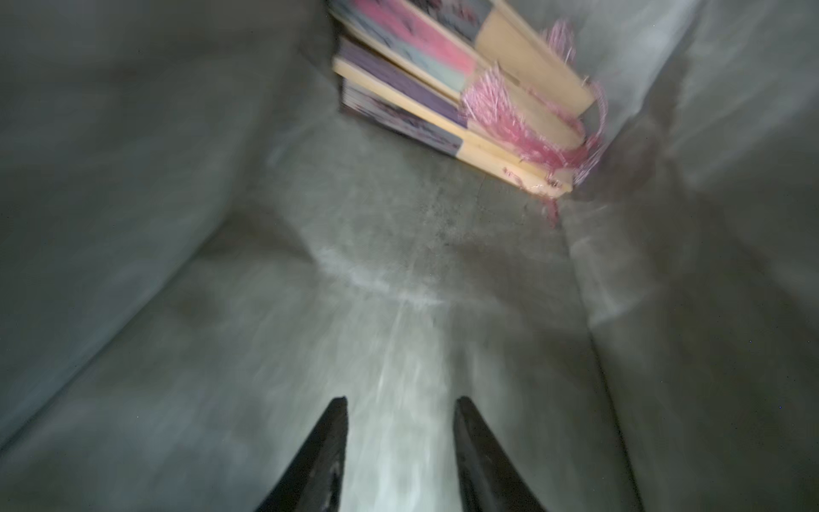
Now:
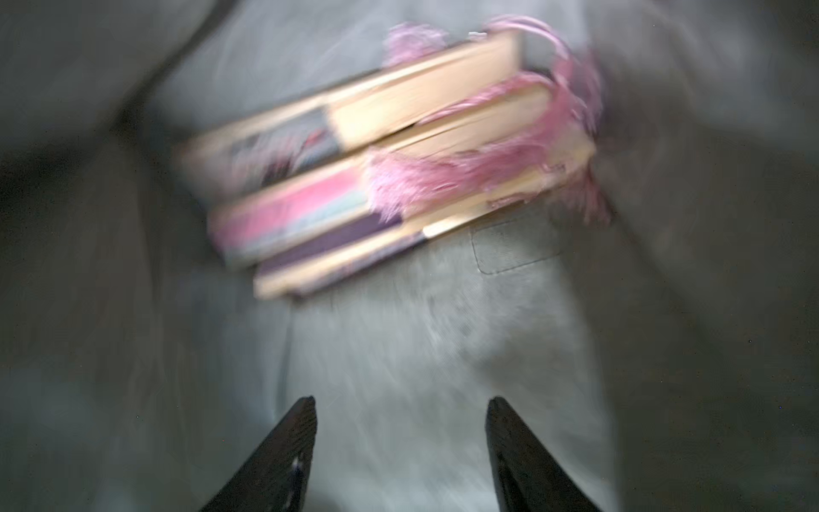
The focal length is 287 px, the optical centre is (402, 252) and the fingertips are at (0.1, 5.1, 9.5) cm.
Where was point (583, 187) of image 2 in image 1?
[549, 205]
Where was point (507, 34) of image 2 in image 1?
[591, 94]
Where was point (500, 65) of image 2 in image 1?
[576, 106]
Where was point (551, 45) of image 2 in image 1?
[599, 123]
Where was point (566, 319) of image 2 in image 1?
[510, 260]
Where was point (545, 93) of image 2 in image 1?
[579, 142]
